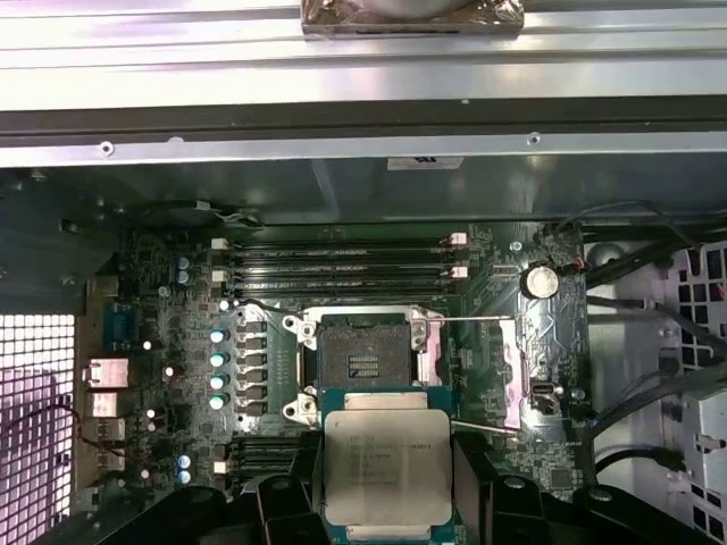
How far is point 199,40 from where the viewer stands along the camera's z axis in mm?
328

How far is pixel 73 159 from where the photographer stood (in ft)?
0.475

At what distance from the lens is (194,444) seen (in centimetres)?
28.4

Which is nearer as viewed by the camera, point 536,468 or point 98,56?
point 536,468

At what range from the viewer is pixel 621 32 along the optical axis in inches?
12.41

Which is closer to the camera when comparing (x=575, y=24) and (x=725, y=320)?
(x=725, y=320)

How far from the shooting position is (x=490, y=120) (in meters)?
0.143

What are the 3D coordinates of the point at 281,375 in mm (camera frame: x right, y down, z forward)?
(-51, 62, 286)

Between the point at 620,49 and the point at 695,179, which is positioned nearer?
the point at 695,179

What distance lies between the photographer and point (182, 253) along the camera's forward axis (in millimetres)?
294

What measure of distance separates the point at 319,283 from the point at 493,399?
0.433ft

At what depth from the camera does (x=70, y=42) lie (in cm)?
32.3

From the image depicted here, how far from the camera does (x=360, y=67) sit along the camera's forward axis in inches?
12.78

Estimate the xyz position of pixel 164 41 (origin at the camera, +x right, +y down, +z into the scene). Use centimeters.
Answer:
(-14.4, -17.3, 32.7)

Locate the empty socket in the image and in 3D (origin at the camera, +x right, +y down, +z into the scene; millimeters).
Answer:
[361,361], at (1, 52, 281)

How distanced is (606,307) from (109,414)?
0.319 metres

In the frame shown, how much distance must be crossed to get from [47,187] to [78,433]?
0.474ft

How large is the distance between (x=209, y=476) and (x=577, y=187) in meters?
0.271

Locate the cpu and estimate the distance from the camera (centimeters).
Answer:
[386,466], 15.3 centimeters
